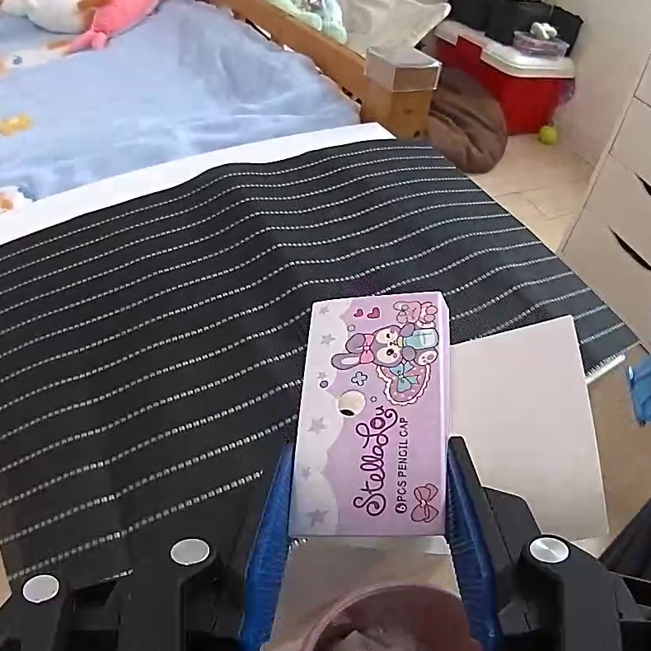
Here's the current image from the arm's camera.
**Question:** Cutting the print down the middle and keeping only the left piece, would you still have most of the red cooler?
**Answer:** no

**Question:** Of the two upright gridlines in a rule-of-thirds overlay, which one, left or right, is more distant from the red cooler?
**Answer:** left

